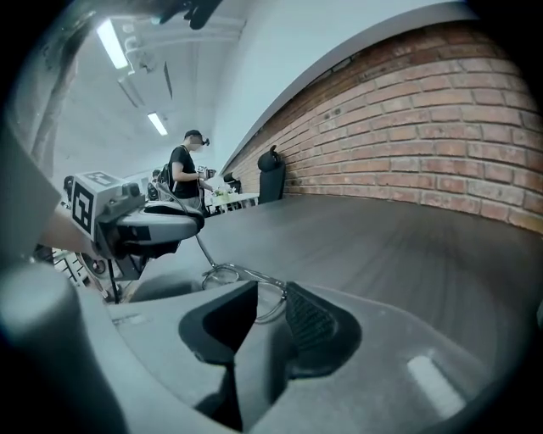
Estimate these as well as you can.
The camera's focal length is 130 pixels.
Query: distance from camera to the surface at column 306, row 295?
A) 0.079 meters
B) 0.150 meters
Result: A) 0.079 meters
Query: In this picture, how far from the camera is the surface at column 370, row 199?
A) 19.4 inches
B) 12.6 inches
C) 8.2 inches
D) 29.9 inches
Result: A) 19.4 inches
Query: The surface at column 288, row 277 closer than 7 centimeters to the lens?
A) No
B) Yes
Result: A) No
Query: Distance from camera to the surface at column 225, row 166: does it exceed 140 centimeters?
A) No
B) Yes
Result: B) Yes
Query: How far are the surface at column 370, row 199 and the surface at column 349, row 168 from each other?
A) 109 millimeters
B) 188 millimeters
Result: B) 188 millimeters
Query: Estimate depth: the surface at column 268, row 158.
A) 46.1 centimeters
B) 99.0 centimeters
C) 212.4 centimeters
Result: B) 99.0 centimeters
